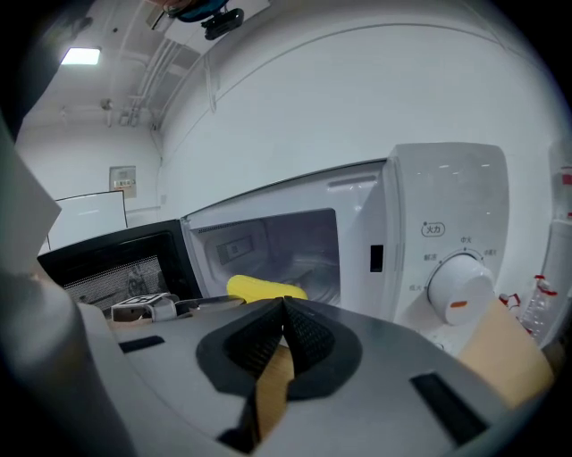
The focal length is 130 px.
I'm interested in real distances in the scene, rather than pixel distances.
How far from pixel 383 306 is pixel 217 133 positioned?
1272mm

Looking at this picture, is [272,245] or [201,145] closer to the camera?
[272,245]

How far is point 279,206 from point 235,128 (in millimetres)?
921

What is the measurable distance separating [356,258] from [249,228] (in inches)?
13.75

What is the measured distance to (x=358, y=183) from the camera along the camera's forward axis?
87 millimetres

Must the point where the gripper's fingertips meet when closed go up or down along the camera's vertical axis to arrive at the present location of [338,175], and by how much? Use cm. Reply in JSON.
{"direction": "up", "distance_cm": 9.2}

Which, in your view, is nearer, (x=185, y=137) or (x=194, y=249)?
(x=194, y=249)

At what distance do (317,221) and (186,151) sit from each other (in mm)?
1608

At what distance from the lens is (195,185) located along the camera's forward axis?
41.54 inches

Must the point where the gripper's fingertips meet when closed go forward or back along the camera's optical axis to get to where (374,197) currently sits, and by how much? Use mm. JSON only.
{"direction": "back", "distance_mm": 24}

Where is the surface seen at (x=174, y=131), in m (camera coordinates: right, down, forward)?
(-1.512, -1.313, 1.279)

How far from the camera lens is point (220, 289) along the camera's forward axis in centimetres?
26.9

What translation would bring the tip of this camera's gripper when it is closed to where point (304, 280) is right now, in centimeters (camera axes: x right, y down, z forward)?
(5.2, 7.7, 21.1)

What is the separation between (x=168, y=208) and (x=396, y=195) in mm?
2220

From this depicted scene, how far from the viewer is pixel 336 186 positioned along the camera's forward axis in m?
0.095

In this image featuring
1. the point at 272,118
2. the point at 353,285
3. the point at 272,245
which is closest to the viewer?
the point at 353,285

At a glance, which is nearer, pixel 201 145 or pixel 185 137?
pixel 201 145

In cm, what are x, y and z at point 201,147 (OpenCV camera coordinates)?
(-75.7, -72.1, 98.7)

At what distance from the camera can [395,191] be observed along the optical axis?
61mm

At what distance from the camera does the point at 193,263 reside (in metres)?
0.236

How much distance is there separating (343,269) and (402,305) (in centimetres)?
5.3

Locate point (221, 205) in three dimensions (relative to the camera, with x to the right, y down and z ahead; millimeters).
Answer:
(-83, -29, 162)

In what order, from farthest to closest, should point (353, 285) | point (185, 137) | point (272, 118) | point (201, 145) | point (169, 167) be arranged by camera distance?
point (169, 167) → point (185, 137) → point (201, 145) → point (272, 118) → point (353, 285)

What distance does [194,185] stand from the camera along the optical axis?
1.063 meters

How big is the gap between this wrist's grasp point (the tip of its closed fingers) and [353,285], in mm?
66

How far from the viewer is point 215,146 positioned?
86.5cm

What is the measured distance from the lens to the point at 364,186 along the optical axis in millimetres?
85
